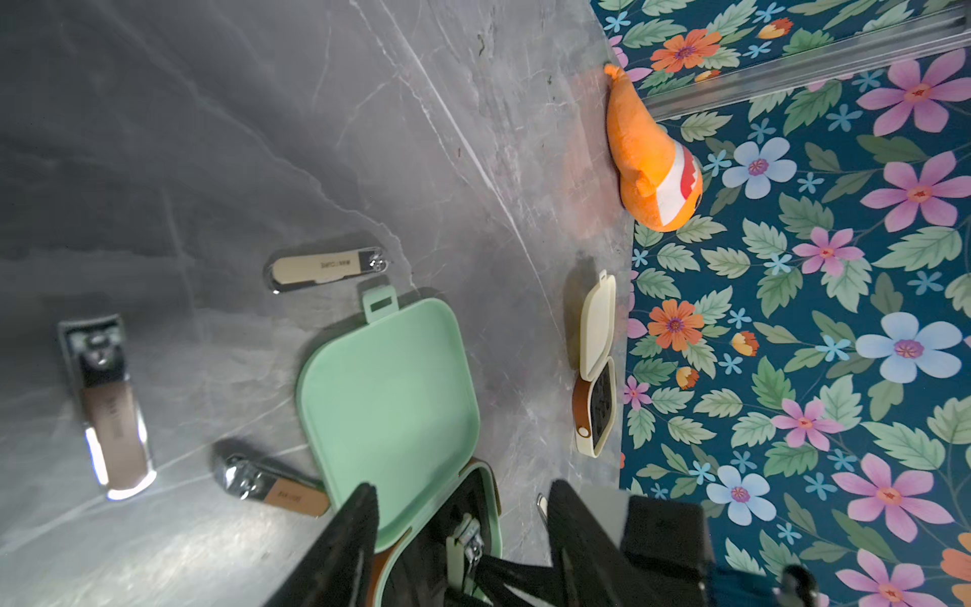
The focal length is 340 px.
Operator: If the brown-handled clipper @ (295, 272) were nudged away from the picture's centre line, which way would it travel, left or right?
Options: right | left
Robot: left
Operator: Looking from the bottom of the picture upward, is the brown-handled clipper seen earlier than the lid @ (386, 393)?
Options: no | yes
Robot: no
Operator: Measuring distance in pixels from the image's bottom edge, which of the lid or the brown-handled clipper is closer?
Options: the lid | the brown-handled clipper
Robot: the lid
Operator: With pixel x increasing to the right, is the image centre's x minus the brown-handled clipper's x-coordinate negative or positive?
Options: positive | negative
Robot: positive
